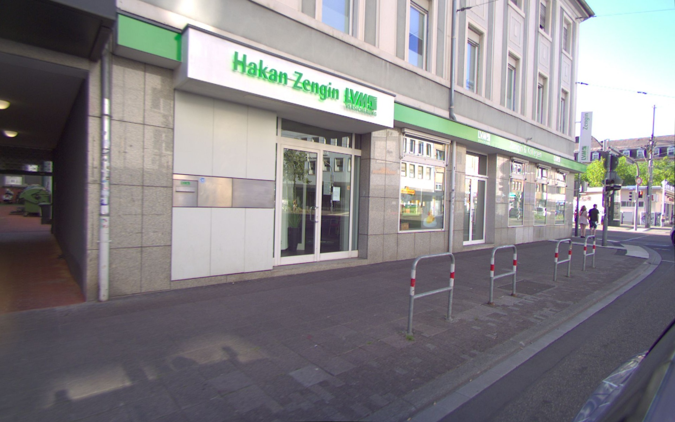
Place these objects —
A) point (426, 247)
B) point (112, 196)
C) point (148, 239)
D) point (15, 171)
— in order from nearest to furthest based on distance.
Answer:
point (112, 196) → point (148, 239) → point (426, 247) → point (15, 171)

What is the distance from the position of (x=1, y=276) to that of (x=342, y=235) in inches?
267

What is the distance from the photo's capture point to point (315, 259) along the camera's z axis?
7654mm

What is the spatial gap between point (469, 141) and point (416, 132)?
280cm

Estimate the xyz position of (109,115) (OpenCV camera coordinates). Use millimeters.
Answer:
(-3021, -1186, 4717)

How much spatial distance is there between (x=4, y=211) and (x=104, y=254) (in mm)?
20494

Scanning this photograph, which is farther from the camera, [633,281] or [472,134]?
[472,134]

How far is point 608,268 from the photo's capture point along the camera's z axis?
863 centimetres

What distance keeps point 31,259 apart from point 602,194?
50604 millimetres

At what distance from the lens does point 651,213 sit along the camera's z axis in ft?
104

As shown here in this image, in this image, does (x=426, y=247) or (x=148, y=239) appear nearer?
(x=148, y=239)

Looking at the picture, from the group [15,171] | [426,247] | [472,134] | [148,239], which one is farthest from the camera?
[15,171]

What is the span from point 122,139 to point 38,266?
3708 mm

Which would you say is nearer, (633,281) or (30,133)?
(633,281)

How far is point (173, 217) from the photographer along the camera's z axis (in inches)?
214

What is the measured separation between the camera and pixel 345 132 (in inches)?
350

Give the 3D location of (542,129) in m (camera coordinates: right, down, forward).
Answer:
(8.98, -3.20, 14.94)

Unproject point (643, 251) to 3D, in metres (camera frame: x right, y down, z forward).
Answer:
(10.65, 1.49, 11.97)

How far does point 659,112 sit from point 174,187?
138 ft

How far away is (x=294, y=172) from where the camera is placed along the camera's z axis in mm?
9443

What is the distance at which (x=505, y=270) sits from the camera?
26.2 ft

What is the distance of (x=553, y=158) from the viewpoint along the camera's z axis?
1457 centimetres

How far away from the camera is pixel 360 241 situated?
27.6ft
